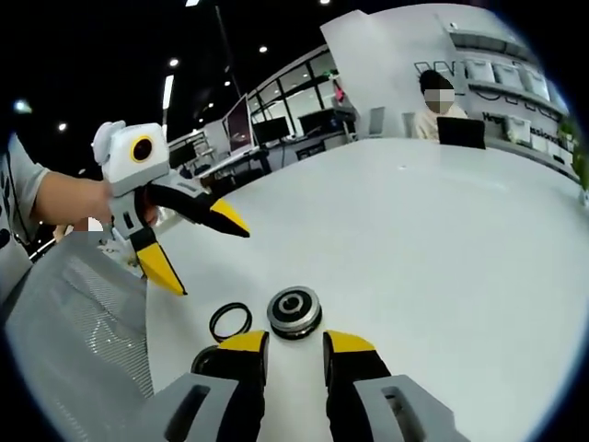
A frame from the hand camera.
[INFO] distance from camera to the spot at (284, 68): 267 cm.
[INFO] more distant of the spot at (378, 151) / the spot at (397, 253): The spot at (378, 151).
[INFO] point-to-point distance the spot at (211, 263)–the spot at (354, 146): 82 cm.
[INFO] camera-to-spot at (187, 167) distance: 310 cm.
